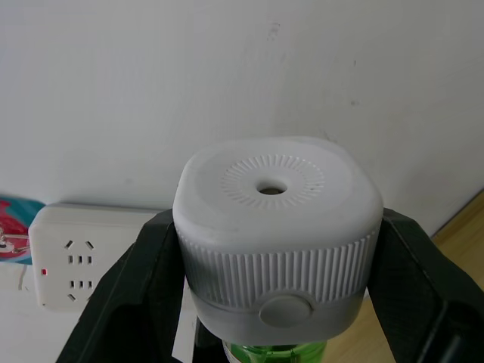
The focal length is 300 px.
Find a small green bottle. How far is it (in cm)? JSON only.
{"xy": [276, 351], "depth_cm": 9.2}
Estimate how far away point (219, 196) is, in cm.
8.0
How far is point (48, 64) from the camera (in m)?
0.165
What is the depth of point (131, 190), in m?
0.220
